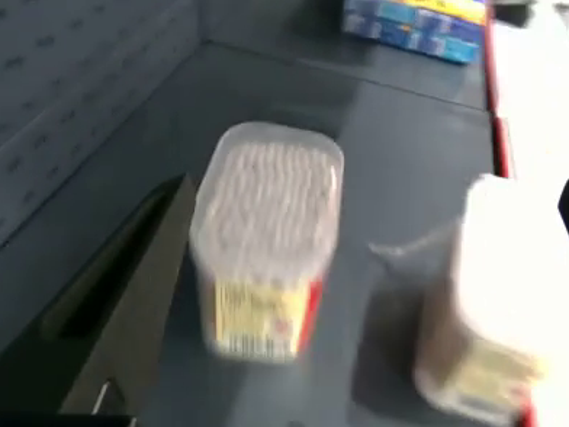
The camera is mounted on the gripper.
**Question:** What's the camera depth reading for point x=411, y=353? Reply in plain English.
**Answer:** Along the camera's viewing axis, point x=411, y=353 is 9.6 in out.

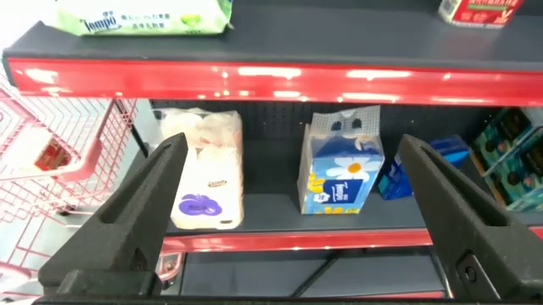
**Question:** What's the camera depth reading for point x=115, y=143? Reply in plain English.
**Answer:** Along the camera's viewing axis, point x=115, y=143 is 23.8 in out.

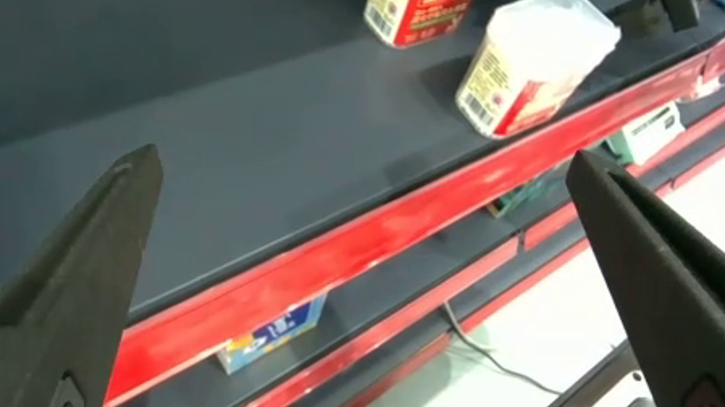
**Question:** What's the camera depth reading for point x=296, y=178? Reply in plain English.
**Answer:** Along the camera's viewing axis, point x=296, y=178 is 13.6 in out.

